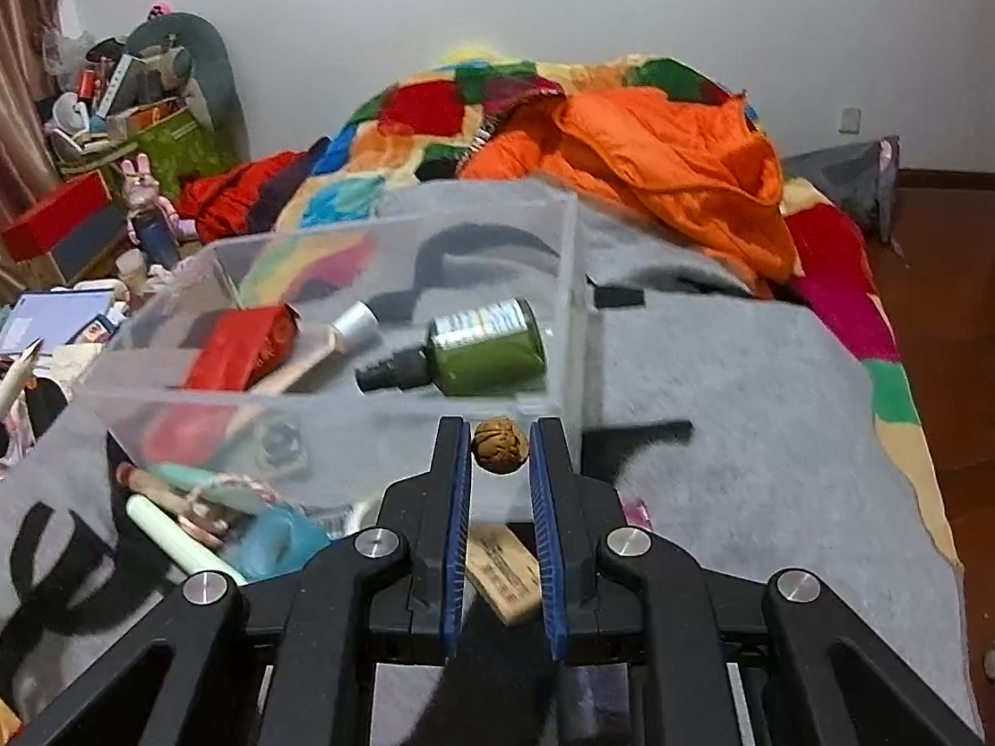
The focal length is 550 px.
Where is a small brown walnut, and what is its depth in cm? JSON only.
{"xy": [501, 442], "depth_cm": 11.9}
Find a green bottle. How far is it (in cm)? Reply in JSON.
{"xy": [481, 346], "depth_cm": 26.3}
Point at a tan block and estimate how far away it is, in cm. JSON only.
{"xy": [503, 570], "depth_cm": 19.1}
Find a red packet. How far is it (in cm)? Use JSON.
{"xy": [239, 346], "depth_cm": 32.7}
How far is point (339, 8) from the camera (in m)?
1.628
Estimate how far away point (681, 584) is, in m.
0.065
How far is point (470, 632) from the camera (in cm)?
17.9
